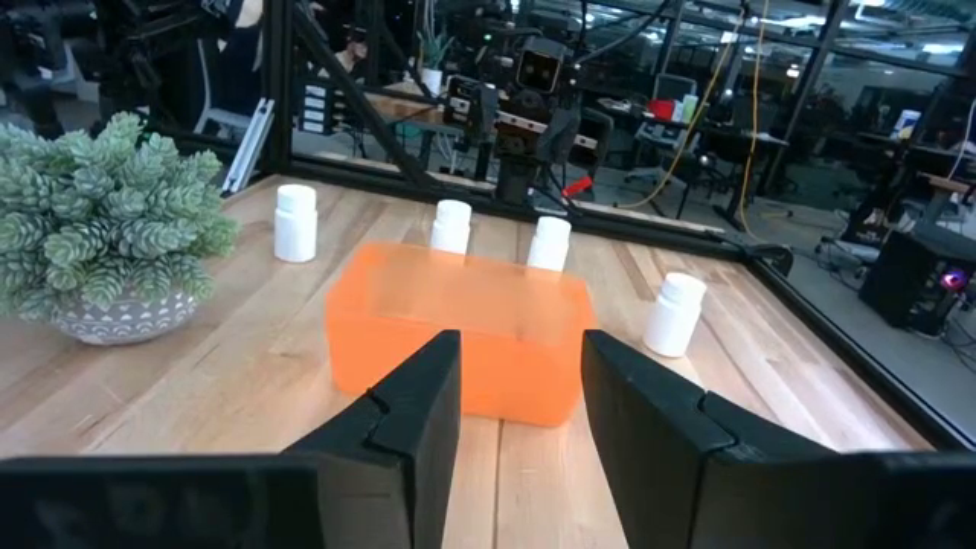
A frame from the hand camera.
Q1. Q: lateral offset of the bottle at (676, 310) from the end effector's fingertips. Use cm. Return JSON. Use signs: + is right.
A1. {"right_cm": 16.4}

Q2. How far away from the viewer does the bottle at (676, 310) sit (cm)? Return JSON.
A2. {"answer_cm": 45.3}

